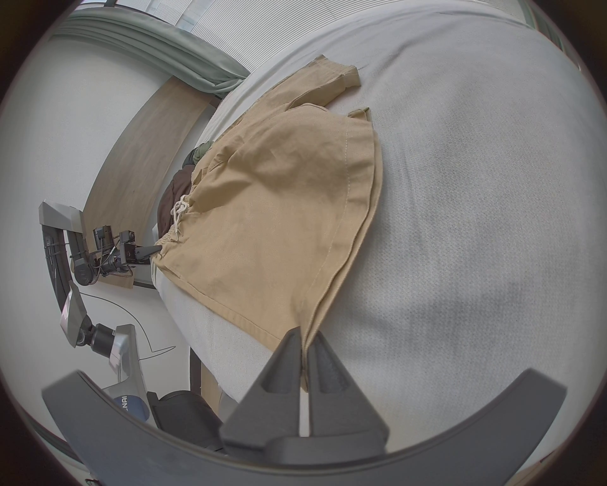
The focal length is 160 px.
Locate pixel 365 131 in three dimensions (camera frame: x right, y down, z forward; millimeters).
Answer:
(45, -80, 100)

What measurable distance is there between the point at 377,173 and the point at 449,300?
0.288 feet

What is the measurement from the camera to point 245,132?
212mm

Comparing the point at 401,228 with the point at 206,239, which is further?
the point at 206,239

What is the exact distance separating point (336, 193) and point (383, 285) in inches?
2.85

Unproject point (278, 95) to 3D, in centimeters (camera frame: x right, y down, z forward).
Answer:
(-3.8, -22.8, 19.9)

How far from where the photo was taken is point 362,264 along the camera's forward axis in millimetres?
104

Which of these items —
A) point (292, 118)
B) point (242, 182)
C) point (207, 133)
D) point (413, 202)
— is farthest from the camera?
point (207, 133)

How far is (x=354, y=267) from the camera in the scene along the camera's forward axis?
0.107 meters

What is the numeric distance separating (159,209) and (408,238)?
709mm

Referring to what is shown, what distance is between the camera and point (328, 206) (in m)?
0.125

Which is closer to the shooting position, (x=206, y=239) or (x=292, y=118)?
(x=292, y=118)

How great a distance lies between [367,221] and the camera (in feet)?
0.312

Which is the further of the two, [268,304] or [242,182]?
[242,182]

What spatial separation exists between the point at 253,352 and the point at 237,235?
129mm

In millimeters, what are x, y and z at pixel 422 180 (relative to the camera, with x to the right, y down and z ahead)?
(80, -41, 90)

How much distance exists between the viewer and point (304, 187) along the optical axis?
141 millimetres

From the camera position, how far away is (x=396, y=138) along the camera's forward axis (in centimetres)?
10.8

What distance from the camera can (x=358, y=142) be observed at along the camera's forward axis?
0.100 metres

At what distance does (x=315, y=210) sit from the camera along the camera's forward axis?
134 millimetres

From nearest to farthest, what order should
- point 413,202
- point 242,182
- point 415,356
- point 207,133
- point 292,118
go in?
point 415,356, point 413,202, point 292,118, point 242,182, point 207,133

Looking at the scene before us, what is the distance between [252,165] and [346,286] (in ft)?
0.563
